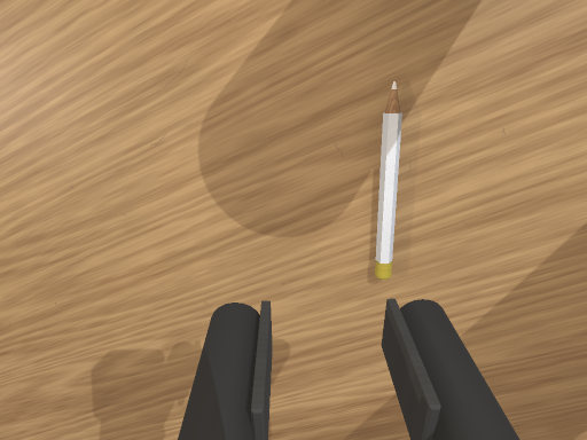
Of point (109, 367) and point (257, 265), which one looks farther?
point (109, 367)

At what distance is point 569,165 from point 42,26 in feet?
0.805

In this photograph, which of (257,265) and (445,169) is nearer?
(445,169)

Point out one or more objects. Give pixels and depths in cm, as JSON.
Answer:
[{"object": "pencil", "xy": [388, 185], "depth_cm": 16.9}]

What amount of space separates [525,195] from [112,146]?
0.653 ft

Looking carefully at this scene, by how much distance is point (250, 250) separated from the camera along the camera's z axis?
0.651ft

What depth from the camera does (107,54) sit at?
0.570 feet

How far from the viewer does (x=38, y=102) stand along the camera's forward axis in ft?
0.612

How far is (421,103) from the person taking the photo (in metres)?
0.162

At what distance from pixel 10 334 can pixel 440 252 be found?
270mm

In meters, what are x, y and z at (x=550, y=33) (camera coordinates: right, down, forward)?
(0.101, -0.073, 0.147)

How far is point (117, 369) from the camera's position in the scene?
0.793 ft

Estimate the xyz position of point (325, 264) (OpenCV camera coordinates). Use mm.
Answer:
(16, 23, 195)

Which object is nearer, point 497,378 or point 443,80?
point 443,80

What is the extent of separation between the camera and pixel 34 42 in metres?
0.177

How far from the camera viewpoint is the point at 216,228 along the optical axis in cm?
19.7

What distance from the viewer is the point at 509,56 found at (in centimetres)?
15.1

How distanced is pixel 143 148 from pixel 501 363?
8.61 inches
